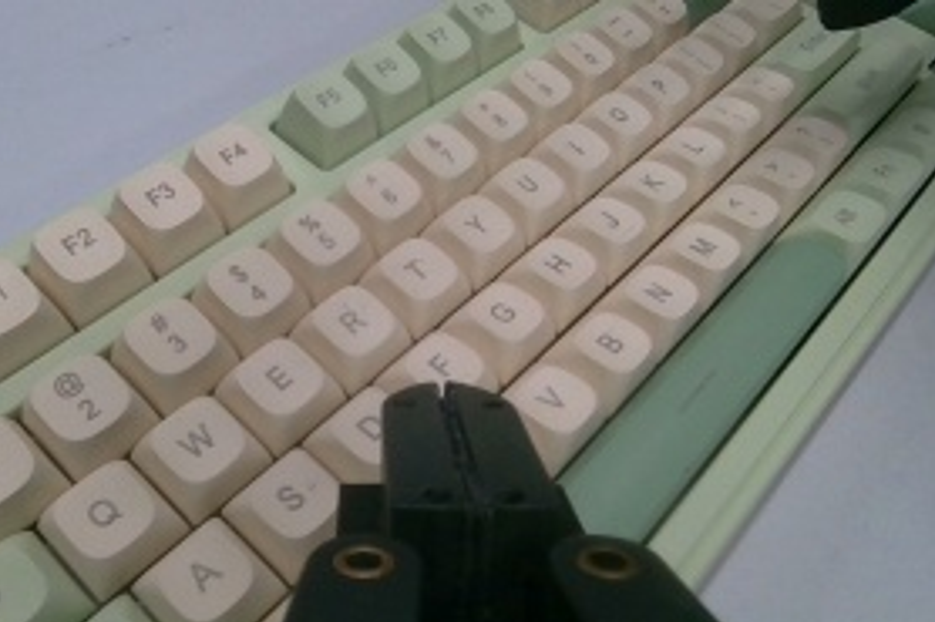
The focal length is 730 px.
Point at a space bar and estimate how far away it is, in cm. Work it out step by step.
Pixel: (644, 462)
Edges: (675, 354), (742, 415)
Size in pixels = √((742 − 675)² + (415 − 354)²) = 91 px
Actual size ≈ 1.7 cm
Depth = focal length × actual size / size in pixels = 730 × 1.7 / 91 = 13.6 cm
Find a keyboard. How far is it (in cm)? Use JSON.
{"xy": [603, 210], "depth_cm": 16.3}
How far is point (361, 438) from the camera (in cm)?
12.8
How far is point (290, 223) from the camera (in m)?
0.147
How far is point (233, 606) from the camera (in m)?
0.111
